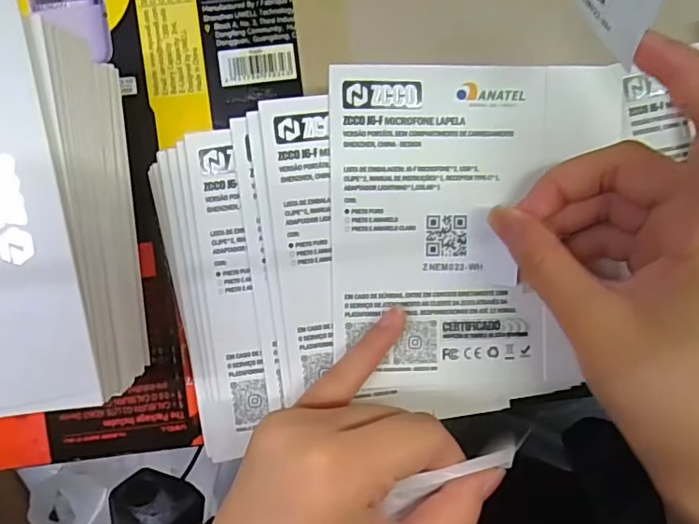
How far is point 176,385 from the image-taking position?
0.23 metres

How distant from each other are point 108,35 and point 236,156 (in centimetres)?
7.7

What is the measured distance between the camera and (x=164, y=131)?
0.733 feet

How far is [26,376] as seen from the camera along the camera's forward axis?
0.17 meters

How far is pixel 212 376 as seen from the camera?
21.2cm

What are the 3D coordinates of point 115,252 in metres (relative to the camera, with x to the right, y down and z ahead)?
(-0.084, -0.004, 0.199)

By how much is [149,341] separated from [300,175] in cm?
9.4

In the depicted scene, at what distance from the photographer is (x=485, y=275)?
20.8 cm

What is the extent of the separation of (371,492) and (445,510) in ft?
0.11

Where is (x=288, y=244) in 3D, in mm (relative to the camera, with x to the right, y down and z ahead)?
(-22, -6, 204)

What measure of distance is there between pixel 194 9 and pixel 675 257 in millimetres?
196

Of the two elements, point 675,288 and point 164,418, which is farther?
point 164,418

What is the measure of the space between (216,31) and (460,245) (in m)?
0.13

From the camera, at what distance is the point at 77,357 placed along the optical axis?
0.564 feet

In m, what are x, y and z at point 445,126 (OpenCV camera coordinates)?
(0.036, -0.050, 0.203)

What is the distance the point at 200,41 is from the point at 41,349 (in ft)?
0.43

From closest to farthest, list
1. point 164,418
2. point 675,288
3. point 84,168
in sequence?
point 675,288, point 84,168, point 164,418

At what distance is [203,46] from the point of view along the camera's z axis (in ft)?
0.73

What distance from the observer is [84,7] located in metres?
0.22

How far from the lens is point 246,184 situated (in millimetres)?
205

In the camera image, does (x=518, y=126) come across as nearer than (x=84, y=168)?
No

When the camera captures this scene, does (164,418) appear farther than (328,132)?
Yes

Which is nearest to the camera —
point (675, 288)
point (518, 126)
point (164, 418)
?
point (675, 288)
